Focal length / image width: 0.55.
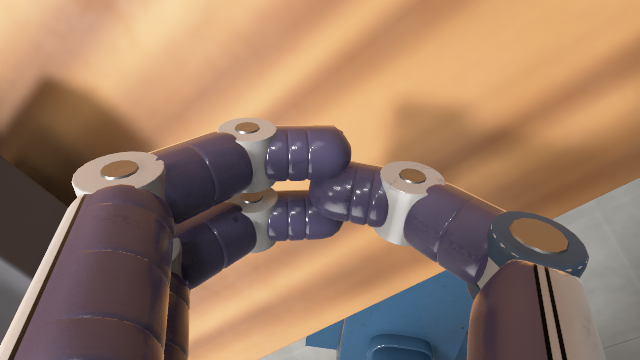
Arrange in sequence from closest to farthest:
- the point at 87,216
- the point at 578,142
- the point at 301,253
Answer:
the point at 87,216, the point at 578,142, the point at 301,253

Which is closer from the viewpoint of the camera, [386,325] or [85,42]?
[85,42]

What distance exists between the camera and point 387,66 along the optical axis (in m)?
0.17

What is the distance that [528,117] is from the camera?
0.561ft

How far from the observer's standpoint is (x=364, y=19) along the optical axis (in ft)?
0.51

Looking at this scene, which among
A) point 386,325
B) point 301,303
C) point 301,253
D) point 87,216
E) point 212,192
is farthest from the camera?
point 386,325

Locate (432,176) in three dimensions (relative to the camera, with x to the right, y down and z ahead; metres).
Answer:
(0.032, -0.001, 0.102)

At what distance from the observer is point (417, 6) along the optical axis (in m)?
0.15

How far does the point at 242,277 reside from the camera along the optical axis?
241 millimetres

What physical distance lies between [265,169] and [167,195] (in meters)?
0.03

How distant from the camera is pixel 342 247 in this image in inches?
8.69

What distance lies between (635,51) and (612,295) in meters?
1.38

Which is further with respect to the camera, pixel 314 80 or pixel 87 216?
pixel 314 80

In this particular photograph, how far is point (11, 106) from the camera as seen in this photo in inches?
7.59

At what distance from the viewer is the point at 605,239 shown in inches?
42.04

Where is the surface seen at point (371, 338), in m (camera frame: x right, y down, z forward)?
(0.140, 0.430, 0.968)

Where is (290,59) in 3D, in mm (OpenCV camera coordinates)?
(-14, -57, 167)

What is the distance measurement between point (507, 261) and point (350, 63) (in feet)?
0.39

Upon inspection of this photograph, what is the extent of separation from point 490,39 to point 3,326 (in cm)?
25.1

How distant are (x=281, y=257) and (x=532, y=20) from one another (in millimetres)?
182

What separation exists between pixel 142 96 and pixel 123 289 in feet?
0.52

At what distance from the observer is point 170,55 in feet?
0.56
